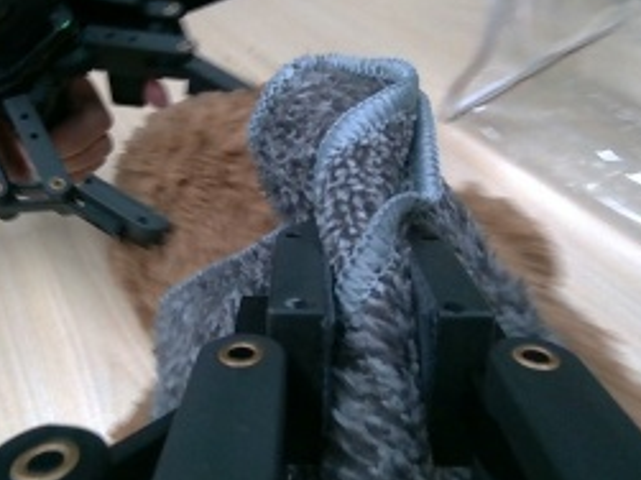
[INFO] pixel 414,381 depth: 8 cm
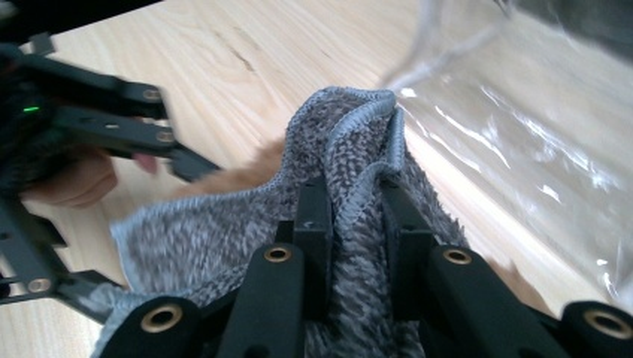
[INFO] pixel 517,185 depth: 26 cm
